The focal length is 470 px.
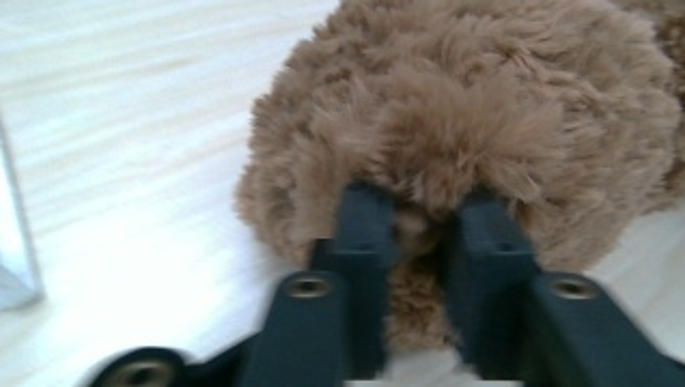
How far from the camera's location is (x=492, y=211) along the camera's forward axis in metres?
0.087

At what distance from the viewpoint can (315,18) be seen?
11.85 inches

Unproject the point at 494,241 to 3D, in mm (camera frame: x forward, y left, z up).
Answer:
(78, -26, -8)

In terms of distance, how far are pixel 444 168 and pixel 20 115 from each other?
0.246 m

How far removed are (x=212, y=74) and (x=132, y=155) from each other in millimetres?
66

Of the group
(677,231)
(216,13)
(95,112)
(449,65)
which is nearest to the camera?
(449,65)

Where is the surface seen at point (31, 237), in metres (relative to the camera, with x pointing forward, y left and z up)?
(0.211, 0.134, -0.019)

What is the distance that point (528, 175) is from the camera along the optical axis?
9.4cm

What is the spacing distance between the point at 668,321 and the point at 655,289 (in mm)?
15

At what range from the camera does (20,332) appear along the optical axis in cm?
18.7

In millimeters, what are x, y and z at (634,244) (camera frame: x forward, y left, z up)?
(210, -138, -24)

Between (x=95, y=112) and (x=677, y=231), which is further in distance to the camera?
(x=95, y=112)

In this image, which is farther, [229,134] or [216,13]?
[216,13]

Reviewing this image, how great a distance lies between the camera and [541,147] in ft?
0.308

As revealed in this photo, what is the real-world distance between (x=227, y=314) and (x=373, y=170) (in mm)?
122

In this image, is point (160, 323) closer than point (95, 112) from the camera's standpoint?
Yes

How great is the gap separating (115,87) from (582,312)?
265 mm

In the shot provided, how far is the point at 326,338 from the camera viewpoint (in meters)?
0.062

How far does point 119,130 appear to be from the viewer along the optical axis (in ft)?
0.807

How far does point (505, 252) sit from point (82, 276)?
0.185 metres

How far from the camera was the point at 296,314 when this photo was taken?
68mm

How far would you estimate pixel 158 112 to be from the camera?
25.3 centimetres

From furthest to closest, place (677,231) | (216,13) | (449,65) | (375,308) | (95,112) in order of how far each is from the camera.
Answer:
(216,13)
(95,112)
(677,231)
(449,65)
(375,308)
